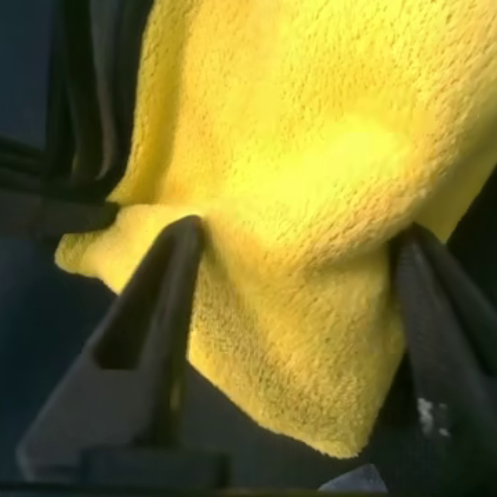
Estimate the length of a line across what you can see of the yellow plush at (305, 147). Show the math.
Physical size ≈ 11.1 cm
Endpoints: (141, 61), (454, 226)
Size in pixels = √((454 - 141)² + (226 - 61)²) = 354 px
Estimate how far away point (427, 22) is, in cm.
10.8
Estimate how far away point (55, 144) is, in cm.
15.7
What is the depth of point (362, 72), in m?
0.122
